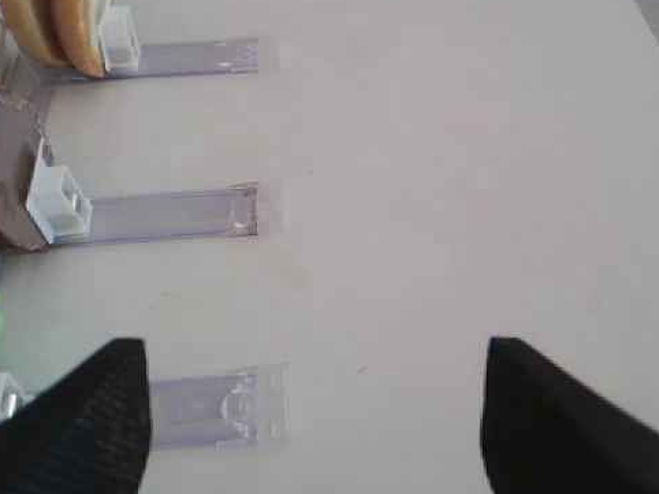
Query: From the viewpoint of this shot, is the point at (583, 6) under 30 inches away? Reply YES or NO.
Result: YES.
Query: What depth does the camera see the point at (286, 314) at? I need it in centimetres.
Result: Somewhere near 36.6 centimetres.
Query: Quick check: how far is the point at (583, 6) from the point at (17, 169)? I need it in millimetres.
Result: Roughly 421 millimetres in a straight line.
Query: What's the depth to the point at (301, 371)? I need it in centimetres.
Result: About 34.6 centimetres from the camera.
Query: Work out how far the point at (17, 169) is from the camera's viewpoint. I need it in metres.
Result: Its depth is about 0.352 metres.
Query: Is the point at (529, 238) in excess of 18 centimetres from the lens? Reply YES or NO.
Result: YES.
